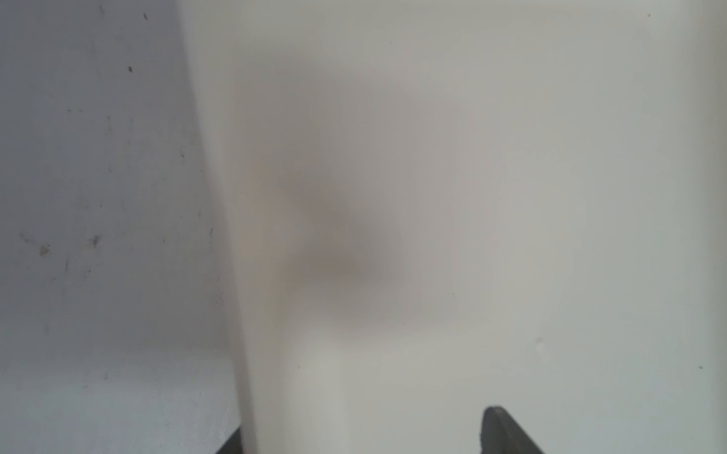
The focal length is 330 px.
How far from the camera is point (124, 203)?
0.381 ft

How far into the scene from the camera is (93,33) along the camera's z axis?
0.366 ft

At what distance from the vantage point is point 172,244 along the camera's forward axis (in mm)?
121

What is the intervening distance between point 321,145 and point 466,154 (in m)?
0.059

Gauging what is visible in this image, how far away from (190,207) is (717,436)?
0.833 ft

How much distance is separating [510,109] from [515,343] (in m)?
0.093

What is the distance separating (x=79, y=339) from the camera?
0.113 meters

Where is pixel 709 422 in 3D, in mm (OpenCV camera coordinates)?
(160, 85, 166)

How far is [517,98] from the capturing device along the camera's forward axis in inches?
5.57

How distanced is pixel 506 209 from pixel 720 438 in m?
0.148

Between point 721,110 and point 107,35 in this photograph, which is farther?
point 721,110

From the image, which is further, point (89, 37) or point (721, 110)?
point (721, 110)

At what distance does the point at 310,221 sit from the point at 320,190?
0.012 metres

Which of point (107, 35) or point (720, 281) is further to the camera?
point (720, 281)

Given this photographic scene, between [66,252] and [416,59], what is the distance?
145 millimetres

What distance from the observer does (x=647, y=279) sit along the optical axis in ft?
0.506

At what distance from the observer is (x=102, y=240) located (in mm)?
114

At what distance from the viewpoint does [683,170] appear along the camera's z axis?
15.3cm

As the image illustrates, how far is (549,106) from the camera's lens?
143 millimetres

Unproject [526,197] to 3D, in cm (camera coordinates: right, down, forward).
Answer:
(6.7, -1.2, 14.2)

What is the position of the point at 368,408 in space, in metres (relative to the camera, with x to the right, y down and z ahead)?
(0.001, 0.071, 0.143)
